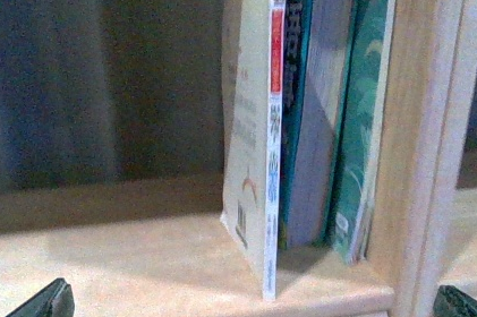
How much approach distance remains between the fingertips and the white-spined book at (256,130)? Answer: 19.7cm ahead.
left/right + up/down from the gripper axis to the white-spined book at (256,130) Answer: Move 2.0cm to the right and 3.5cm down.
